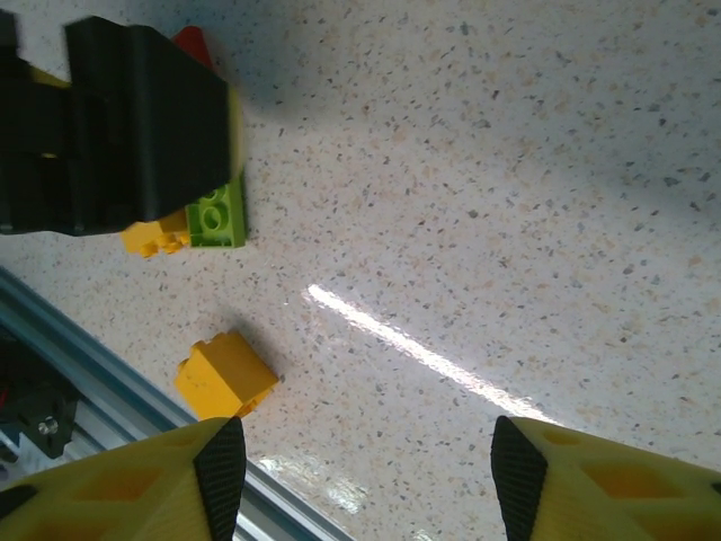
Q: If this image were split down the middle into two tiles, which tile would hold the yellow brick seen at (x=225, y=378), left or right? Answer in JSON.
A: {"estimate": "left"}
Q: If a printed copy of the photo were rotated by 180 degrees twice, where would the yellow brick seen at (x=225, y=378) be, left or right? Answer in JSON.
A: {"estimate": "left"}
